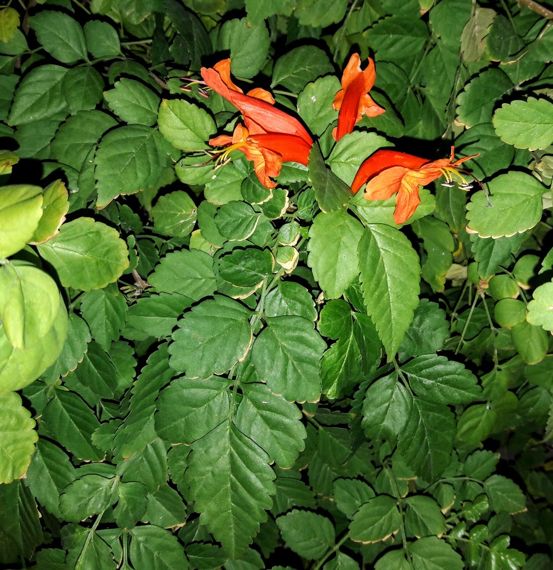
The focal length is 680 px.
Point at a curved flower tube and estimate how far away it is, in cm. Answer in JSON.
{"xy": [259, 127], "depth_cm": 23.1}
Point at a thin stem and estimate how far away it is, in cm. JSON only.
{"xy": [466, 324], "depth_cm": 30.1}
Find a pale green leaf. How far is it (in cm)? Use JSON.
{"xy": [86, 254], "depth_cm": 23.5}
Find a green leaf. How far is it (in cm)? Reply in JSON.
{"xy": [231, 485], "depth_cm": 23.7}
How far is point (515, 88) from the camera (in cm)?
27.1
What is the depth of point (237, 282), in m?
0.235
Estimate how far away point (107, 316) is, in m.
0.259
